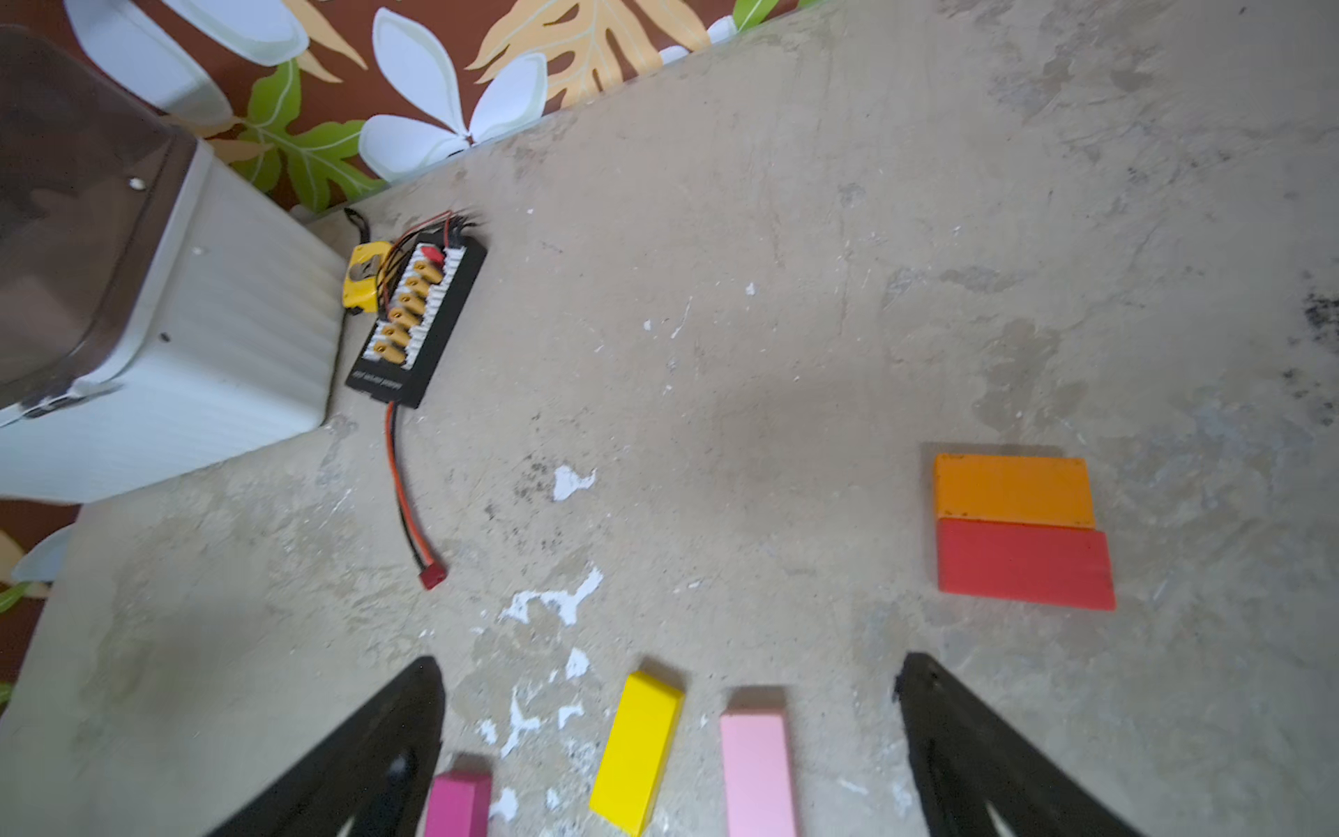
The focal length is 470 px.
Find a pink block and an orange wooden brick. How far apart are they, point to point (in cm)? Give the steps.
Pink block: pixel (760, 800), depth ≈ 20.6 cm
Orange wooden brick: pixel (1006, 489), depth ≈ 20.9 cm
Difference in the image plane ≈ 16.8 cm
Depth difference = 20.9 − 20.6 = 0.3 cm
Distance = √(difference in the image plane² + depth difference²) = √(16.8² + 0.3²) = 16.8 cm
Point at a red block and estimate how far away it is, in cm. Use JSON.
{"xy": [1048, 565], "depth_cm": 19.5}
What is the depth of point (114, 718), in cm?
36.7
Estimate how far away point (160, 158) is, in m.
0.311
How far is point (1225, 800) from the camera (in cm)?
16.9
